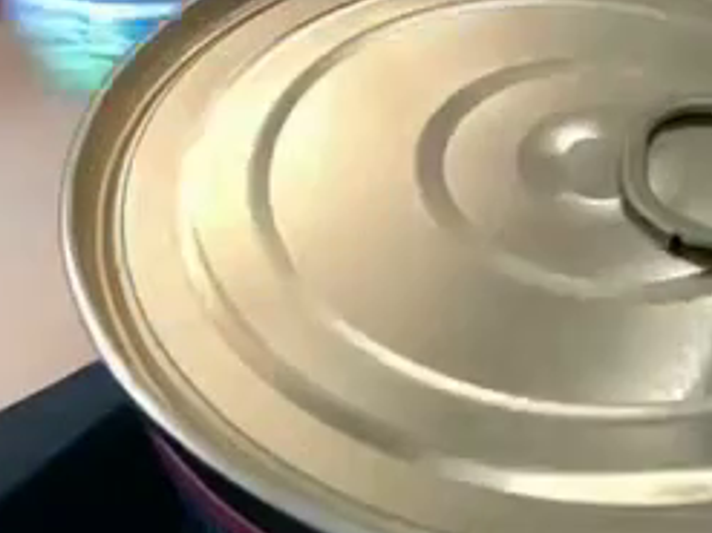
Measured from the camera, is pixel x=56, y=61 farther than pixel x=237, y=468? Yes.
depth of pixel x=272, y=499 6.4 cm.
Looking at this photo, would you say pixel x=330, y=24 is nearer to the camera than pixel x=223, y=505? No.
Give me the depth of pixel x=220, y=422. 6.9 cm.
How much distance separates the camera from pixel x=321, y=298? 7.4 cm.
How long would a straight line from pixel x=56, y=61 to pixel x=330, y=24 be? 11.6 cm.
